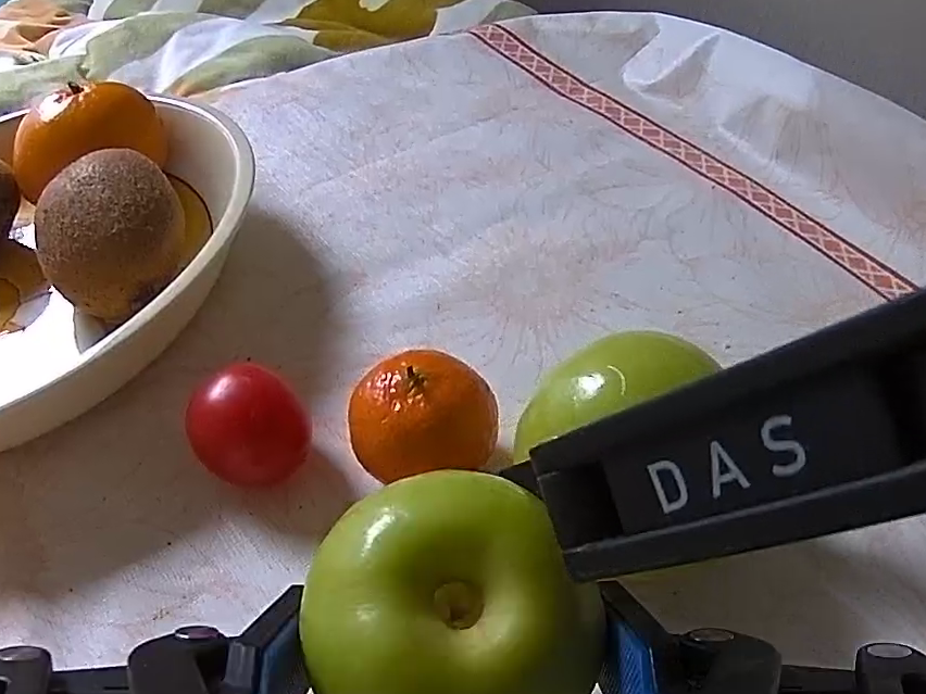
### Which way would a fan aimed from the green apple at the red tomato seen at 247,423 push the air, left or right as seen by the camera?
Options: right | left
left

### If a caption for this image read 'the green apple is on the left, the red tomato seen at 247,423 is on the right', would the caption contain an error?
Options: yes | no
yes

